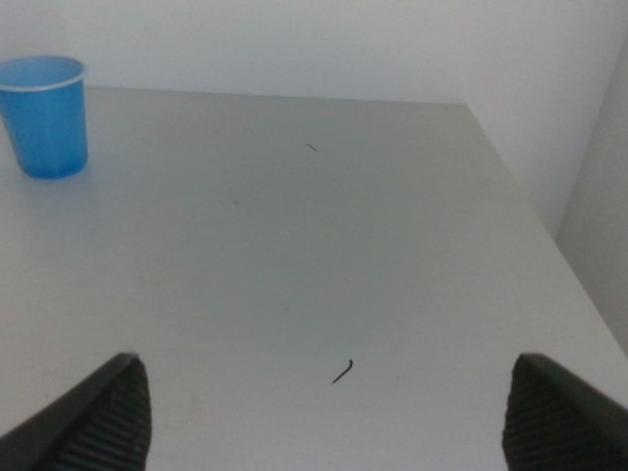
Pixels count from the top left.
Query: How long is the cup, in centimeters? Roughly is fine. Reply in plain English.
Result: 9cm, roughly.
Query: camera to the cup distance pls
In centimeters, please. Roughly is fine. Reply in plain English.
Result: Estimated at 45cm.
